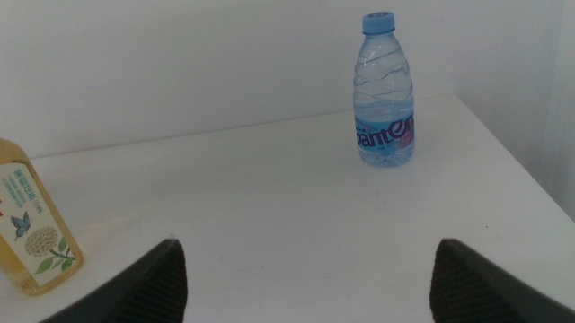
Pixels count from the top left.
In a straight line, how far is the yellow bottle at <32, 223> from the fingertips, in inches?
13.0 in
